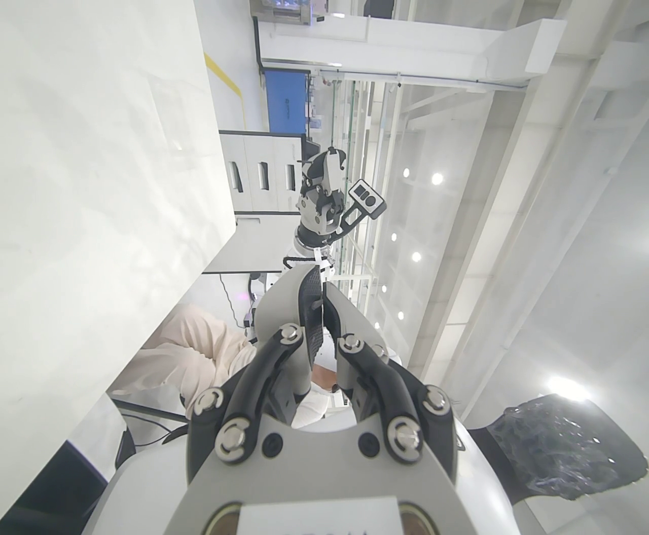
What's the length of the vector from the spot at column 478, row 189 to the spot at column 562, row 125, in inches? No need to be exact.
35 inches
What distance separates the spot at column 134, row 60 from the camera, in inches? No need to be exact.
11 inches
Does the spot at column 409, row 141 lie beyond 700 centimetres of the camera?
No
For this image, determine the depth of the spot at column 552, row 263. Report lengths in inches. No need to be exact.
86 inches
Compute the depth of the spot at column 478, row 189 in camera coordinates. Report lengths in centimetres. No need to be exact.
277 centimetres
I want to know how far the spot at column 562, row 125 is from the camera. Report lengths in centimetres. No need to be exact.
206 centimetres
